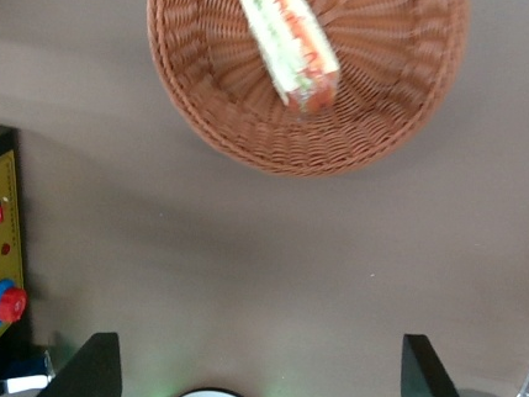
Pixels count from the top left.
(1) Does the part of the basket near (x=396, y=121) lie within pixel columns 0 to width / 2?
Solution: no
(2) With x increasing rightward, is the step dx from the basket near (x=396, y=121) to the image centre positive?
Solution: no
